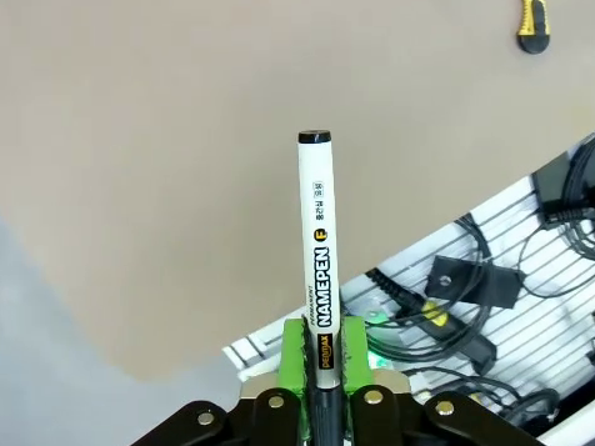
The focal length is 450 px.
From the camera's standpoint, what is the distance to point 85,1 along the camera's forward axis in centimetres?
36.4

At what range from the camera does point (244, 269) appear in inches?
17.97

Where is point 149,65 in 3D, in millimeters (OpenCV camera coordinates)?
(-138, -145, 388)

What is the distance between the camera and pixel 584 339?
0.673 m

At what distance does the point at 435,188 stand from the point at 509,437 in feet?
1.208

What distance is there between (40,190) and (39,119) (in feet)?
0.247

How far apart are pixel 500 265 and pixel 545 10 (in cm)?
37.8

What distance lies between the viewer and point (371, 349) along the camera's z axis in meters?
0.624

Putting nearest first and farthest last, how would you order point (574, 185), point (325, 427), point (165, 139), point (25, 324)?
point (325, 427) < point (165, 139) < point (574, 185) < point (25, 324)

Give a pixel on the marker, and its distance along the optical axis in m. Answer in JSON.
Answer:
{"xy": [318, 245], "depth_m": 0.130}

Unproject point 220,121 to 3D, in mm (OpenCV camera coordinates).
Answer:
(-71, -93, 408)

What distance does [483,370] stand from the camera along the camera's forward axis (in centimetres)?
63.3

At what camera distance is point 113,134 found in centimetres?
40.9

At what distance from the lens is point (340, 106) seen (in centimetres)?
40.6

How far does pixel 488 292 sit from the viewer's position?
60.5cm

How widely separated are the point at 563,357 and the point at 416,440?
0.758 metres

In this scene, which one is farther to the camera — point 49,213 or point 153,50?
point 49,213

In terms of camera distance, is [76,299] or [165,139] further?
[76,299]
